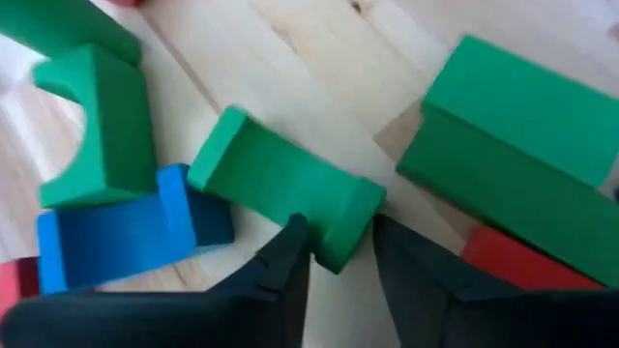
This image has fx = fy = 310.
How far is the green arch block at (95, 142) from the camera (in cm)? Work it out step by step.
Actual span ≈ 6.3 cm
Opposite edges: (90, 44), (99, 203)
Span in the image = sqrt((99 - 90)^2 + (203 - 44)^2) = 159 px
Distance from the camera = focal length * actual span / span in the image = 310 * 6.3 / 159 = 12.3 cm
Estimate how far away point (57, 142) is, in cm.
15.4
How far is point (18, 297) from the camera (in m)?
0.11
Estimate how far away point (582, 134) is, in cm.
9.6
